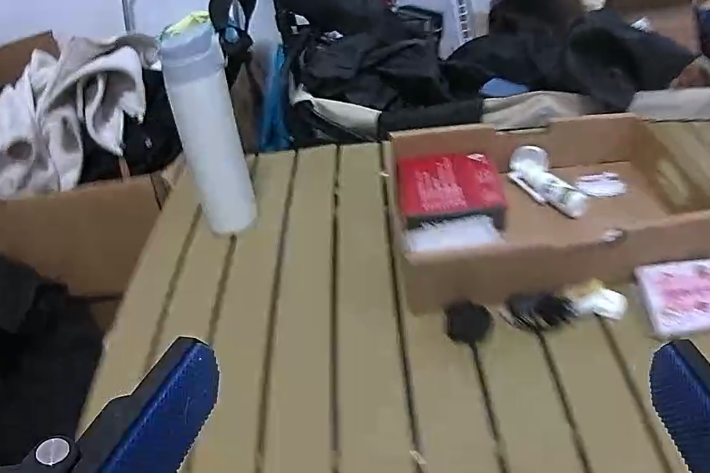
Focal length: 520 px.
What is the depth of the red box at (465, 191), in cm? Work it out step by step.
True size ≈ 10.9 cm
Opposite edges: (398, 191), (503, 191)
Size in pixels = 503 - 398 = 105 px
Distance from the camera = focal length × true size / size in pixels = 520 × 10.9 / 105 = 54.0 cm
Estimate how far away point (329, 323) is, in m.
0.441
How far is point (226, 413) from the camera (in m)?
0.360
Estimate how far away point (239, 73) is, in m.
0.918
